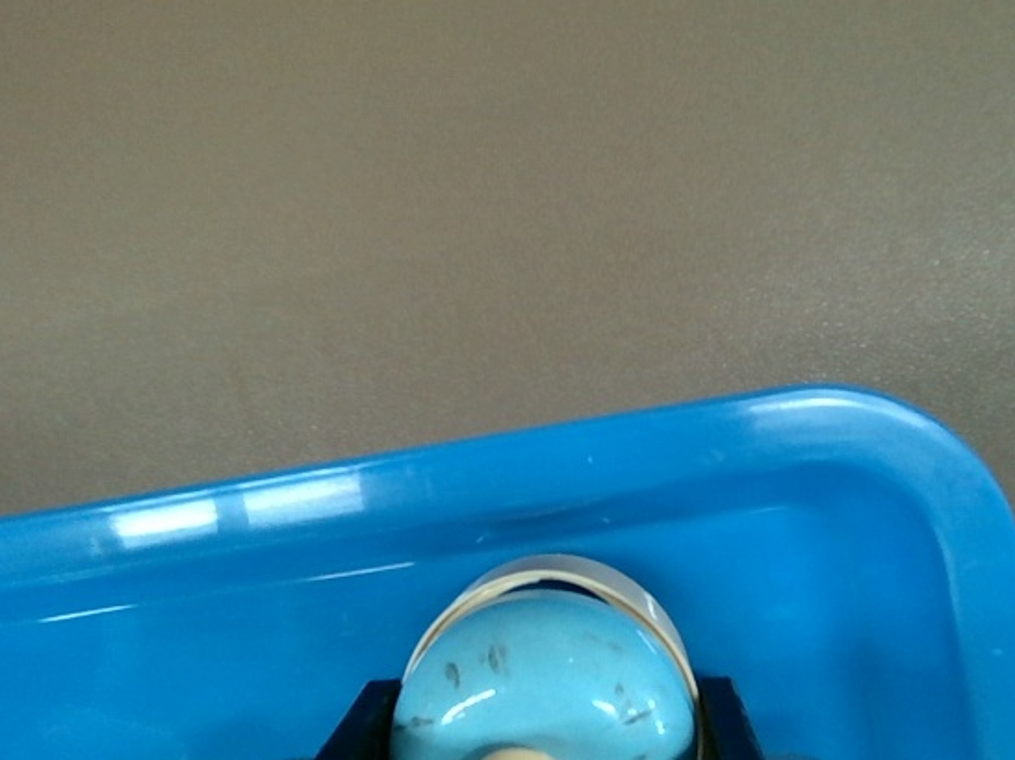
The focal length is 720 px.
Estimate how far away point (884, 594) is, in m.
0.139
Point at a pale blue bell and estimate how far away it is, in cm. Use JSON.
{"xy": [546, 714], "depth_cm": 11.9}
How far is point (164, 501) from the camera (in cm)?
13.0
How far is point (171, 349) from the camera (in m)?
0.167
